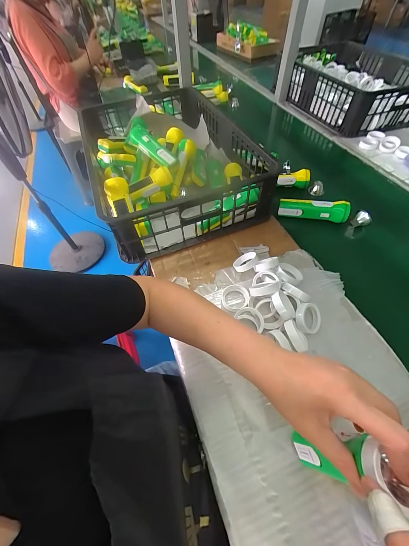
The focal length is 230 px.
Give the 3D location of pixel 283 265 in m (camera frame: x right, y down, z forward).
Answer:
(0.164, -0.015, 0.467)

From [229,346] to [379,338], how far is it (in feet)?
0.985

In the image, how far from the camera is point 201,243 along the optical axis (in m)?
0.539

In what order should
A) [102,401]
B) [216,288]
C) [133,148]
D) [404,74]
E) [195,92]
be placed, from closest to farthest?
[102,401], [216,288], [133,148], [195,92], [404,74]

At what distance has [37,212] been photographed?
6.693 feet

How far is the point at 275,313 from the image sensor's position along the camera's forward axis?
1.359 ft

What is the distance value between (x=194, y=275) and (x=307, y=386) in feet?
1.072

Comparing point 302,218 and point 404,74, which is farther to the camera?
point 404,74

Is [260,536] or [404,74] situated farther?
[404,74]

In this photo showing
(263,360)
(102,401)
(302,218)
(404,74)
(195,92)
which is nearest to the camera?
(102,401)

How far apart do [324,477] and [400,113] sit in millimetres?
1116

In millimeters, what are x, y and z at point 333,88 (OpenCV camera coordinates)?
(460, -655, 802)

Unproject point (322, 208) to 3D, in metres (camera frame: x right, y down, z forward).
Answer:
(0.289, -0.159, 0.555)

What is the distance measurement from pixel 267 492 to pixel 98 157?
0.828 metres

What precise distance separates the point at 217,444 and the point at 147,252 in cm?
38.6

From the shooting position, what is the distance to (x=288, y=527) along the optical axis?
0.893ft

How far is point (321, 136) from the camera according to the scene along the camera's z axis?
2.861ft

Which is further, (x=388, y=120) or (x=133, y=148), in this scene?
(x=388, y=120)

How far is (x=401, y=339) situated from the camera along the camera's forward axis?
568 mm

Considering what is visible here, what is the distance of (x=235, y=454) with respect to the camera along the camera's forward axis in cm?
31.4

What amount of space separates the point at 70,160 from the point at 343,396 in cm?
206.0

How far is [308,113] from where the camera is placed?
3.106 feet

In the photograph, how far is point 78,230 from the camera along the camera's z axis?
165.6cm
